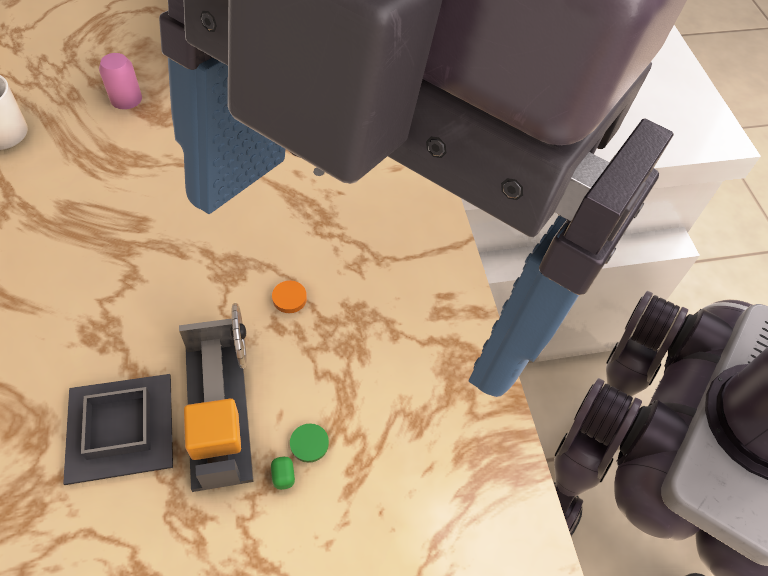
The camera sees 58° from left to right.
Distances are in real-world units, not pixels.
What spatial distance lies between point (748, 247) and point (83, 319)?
1.918 meters

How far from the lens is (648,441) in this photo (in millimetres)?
1102

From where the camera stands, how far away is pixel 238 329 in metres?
0.677

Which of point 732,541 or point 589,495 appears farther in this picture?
point 589,495

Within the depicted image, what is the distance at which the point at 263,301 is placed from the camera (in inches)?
31.63

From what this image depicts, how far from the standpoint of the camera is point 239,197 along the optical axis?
0.887 m

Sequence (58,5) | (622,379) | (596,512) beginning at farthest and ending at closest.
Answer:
1. (596,512)
2. (622,379)
3. (58,5)

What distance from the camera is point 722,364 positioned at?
1.143 meters

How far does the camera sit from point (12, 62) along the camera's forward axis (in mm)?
1004

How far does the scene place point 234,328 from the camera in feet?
2.220

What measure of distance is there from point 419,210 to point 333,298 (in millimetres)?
175

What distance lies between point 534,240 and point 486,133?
4.481 feet

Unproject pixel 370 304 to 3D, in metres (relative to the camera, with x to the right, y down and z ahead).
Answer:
(-0.016, 0.019, 0.809)

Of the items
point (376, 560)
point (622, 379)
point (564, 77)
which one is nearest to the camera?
point (564, 77)

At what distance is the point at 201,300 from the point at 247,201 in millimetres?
156

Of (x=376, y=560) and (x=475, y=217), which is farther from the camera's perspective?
(x=475, y=217)

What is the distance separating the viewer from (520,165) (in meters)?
0.131

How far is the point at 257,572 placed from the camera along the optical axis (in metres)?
0.641

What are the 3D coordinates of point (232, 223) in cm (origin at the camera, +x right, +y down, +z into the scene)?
(-19.1, -8.1, 86.4)

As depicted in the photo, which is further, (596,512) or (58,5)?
(596,512)

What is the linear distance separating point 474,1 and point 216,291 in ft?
2.380

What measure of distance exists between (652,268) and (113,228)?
3.687ft

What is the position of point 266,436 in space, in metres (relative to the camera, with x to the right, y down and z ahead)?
(-0.122, 0.154, 0.714)
